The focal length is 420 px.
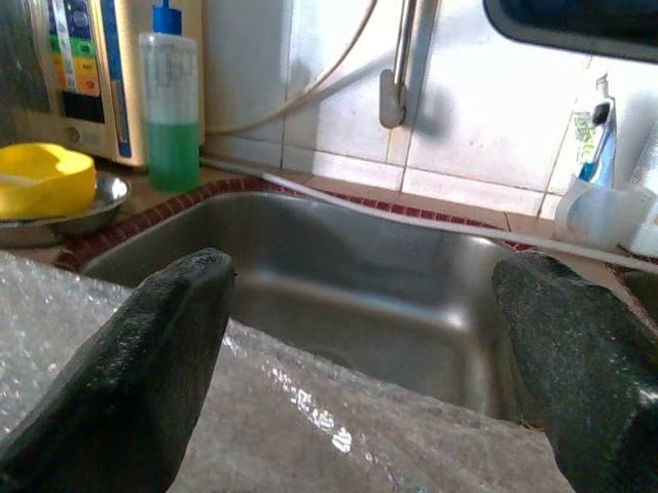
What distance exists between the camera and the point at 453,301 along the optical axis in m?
0.534

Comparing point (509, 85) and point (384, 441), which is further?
point (509, 85)

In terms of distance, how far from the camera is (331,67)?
0.557 m

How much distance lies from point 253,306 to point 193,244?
11.9 cm

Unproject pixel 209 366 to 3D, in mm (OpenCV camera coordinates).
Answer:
(-24, 26, 85)

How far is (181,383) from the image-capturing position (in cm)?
7.1

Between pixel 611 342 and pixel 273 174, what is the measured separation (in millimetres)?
572

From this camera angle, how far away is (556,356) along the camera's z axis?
7.5cm

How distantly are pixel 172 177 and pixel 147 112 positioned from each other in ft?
0.248

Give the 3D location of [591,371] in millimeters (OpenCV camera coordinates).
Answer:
(42, 21, 65)

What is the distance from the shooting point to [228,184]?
558mm

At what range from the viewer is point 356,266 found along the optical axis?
56.5 cm

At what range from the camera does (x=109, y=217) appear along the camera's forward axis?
37.3 centimetres

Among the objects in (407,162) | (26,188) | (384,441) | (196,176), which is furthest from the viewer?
(407,162)

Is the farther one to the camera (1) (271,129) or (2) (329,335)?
(1) (271,129)

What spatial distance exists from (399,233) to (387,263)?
4.7 centimetres

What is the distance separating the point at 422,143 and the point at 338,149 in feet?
0.392

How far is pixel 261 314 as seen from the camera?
21.62 inches

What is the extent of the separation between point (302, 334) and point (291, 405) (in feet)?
1.111

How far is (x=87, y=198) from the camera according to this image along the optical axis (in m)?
0.368

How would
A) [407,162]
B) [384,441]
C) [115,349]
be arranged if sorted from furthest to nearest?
[407,162] → [384,441] → [115,349]

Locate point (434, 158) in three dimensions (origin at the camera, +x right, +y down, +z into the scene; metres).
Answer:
(0.149, -0.114, 0.572)
